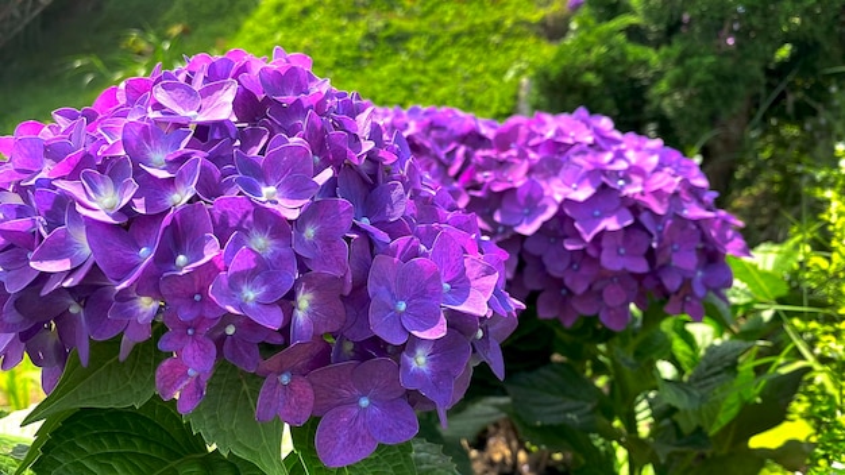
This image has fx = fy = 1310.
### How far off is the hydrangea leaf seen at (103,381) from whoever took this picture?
approximately 50.8 cm

